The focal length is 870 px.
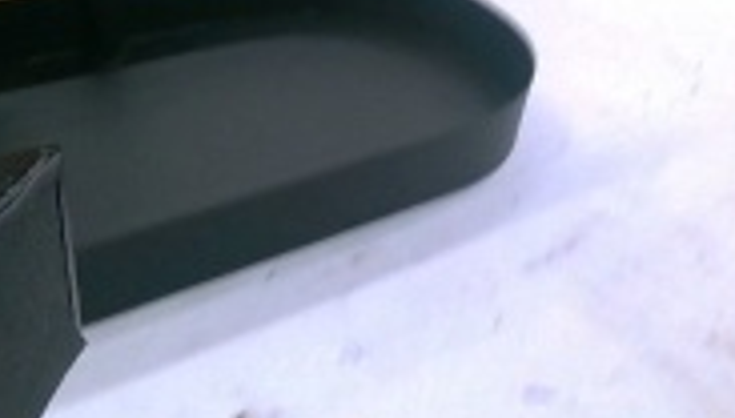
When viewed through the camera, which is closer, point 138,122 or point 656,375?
point 656,375

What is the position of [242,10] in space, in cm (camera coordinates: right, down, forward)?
(-5.8, -9.2, 39.8)

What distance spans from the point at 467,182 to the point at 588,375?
0.092 metres

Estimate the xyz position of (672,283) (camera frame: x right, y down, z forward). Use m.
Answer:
(0.102, 0.025, 0.295)

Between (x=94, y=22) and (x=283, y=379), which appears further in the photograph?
(x=94, y=22)

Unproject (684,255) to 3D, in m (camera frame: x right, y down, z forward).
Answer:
(0.111, 0.016, 0.309)

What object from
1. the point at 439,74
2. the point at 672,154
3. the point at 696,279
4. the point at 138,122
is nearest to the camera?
the point at 696,279

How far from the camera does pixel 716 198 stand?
0.340m

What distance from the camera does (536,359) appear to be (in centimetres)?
25.9

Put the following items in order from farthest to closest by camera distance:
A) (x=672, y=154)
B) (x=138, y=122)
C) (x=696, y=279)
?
(x=672, y=154), (x=138, y=122), (x=696, y=279)

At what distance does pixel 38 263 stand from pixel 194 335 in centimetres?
16.3

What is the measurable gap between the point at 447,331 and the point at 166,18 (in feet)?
0.660

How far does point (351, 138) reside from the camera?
0.343 m

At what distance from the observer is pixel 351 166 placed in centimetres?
27.6

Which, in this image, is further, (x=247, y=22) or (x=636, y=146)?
(x=247, y=22)

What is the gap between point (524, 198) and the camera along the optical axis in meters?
0.324

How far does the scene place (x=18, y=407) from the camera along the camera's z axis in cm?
8.5

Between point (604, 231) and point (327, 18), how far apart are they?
17.3 cm

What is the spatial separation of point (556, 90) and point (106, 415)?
0.831ft

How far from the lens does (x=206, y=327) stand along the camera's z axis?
0.254 m

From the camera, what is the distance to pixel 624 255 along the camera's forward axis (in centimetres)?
30.5

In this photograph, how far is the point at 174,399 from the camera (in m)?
0.231

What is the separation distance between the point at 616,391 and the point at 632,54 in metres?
0.229
